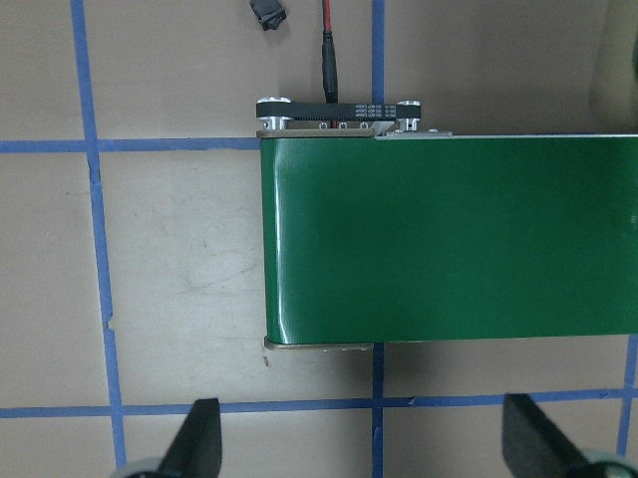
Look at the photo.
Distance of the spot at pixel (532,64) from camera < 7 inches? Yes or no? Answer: no
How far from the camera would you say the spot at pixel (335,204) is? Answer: 32.8 centimetres
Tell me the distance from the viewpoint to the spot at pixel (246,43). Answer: 37.3 centimetres
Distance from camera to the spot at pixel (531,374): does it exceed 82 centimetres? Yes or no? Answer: no
